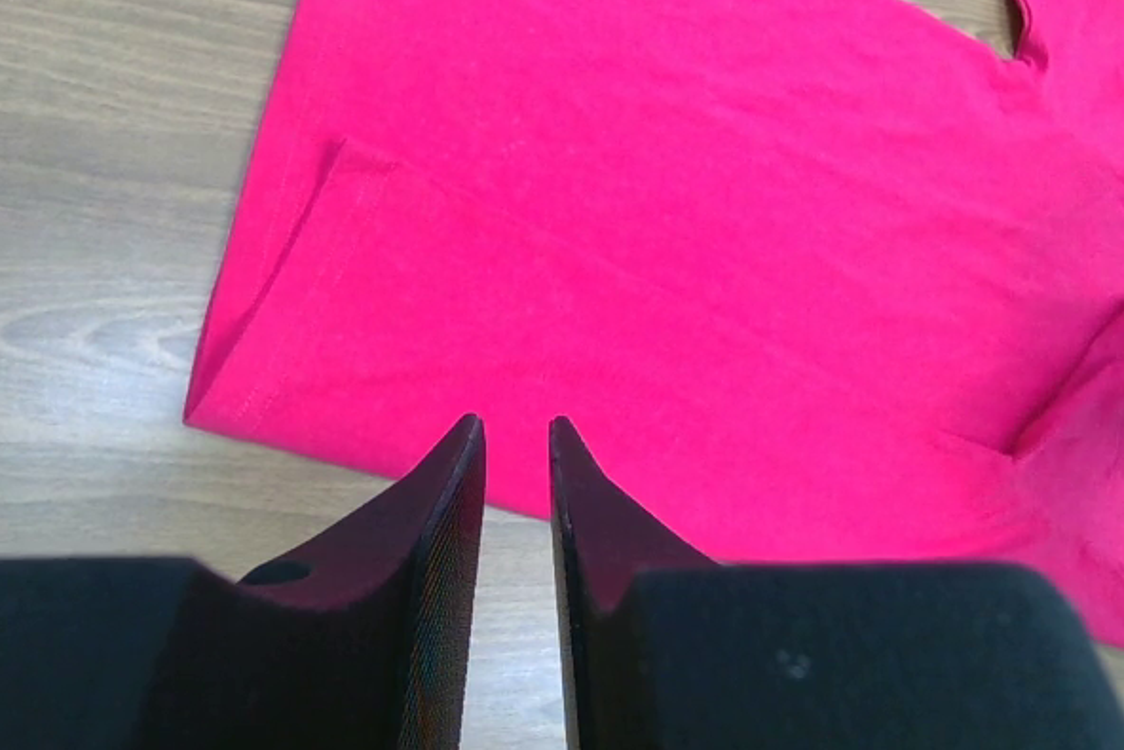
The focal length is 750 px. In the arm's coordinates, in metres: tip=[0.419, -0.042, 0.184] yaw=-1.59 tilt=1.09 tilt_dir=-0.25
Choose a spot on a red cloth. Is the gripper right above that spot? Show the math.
Red cloth: pixel (608, 162)
Spot straight below the gripper: (367, 445)
Gap right in the image ≈ 0.109 m
Gap up in the image ≈ 0.134 m
Image right, in the arm's axes = (cos(yaw), sin(yaw)) = (cos(-1.59), sin(-1.59)) = (-0.019, -1.000)
Image up, in the arm's axes = (-sin(yaw), cos(yaw)) = (1.000, -0.019)
Move = gap right × image right + gap up × image up = 0.109 × (-0.019, -1.000) + 0.134 × (1.000, -0.019) = (0.132, -0.112) m
New position = tip + move = (0.419, -0.042) + (0.132, -0.112) = (0.551, -0.154) m
Length of the move = √(0.132² + (-0.112)²) = 0.173 m
Lined up (within 0.02 m)? 0.173 ≥ 0.02, so no
